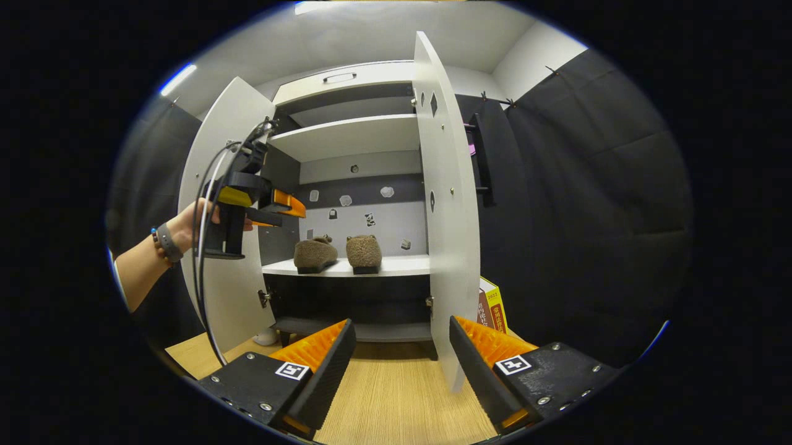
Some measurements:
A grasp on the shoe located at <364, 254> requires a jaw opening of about 7.3 cm.
